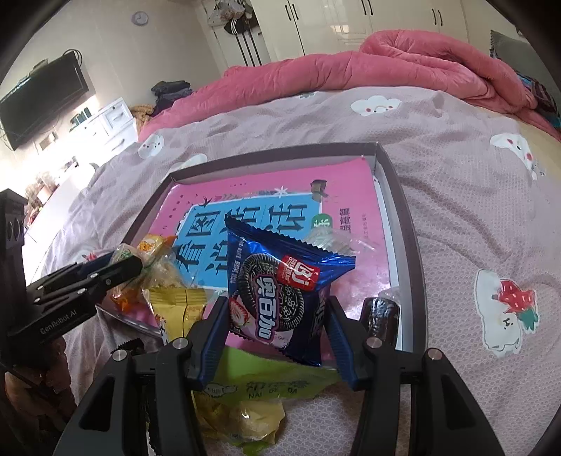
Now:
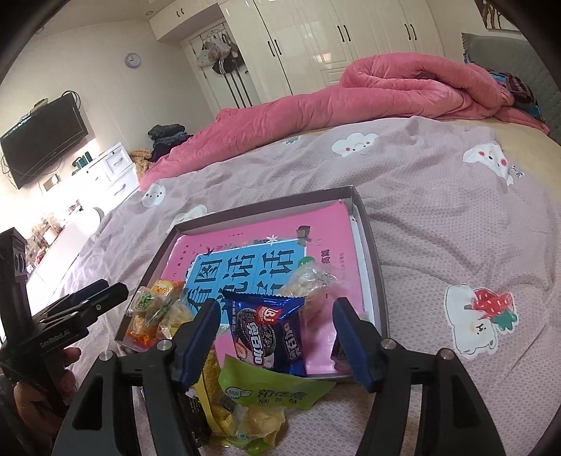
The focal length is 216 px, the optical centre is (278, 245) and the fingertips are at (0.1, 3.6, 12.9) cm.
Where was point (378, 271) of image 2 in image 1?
[413, 240]
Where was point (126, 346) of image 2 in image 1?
[105, 311]
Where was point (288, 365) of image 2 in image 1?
[303, 348]
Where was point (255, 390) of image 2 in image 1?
[241, 385]
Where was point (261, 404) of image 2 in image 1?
[253, 398]
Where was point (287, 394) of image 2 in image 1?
[283, 384]
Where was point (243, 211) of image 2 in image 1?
[248, 159]
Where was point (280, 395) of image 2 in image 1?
[275, 385]
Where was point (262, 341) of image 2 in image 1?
[278, 308]
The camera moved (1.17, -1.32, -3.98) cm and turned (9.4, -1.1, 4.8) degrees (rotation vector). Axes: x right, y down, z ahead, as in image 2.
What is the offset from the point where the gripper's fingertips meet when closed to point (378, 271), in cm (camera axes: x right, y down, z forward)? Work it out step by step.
Same point in image 1: (413, 240)
Lens distortion: too large to triangulate
Depth ≈ 16.7 cm
Right of the camera ≈ 8.4 cm
Down from the camera ≈ 2.2 cm
Offset = (right, down, depth) - fingertips = (8.4, 2.2, 16.7) - (0.1, 3.6, 12.9) = (8.3, -1.4, 3.8) cm
Between the fingers? no
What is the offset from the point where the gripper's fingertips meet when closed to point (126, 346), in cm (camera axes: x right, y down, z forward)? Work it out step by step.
Same point in image 1: (105, 311)
Lens distortion: too large to triangulate
Depth ≈ 18.8 cm
Right of the camera ≈ -18.0 cm
Down from the camera ≈ 12.0 cm
Offset = (right, down, depth) - fingertips = (-18.0, 12.0, 18.8) - (0.1, 3.6, 12.9) = (-18.1, 8.4, 5.9) cm
Between the fingers? no
